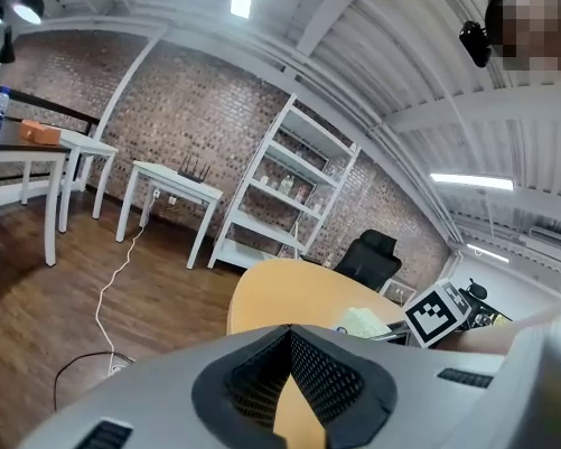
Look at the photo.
Operator: What depth does the camera see the table at (282, 287) at, in m?
Robot: 0.51
Operator: What depth does the camera see pixel (153, 255) at, in m?
Robot: 1.41
Operator: What depth does the camera see pixel (224, 233) at, in m?
Robot: 1.65
Operator: What depth does the camera see pixel (329, 278) at, in m?
Robot: 0.79
